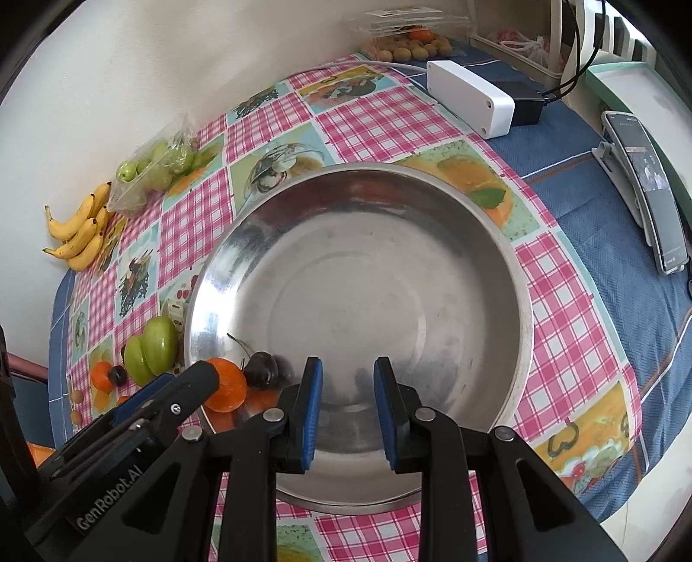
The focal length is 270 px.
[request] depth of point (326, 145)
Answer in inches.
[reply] 9.7 in
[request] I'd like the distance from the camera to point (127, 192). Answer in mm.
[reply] 278 mm
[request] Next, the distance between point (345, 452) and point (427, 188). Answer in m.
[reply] 0.186 m
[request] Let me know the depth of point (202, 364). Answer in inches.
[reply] 5.0 in
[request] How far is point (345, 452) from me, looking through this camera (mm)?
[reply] 154 mm
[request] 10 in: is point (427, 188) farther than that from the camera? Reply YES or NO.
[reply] NO
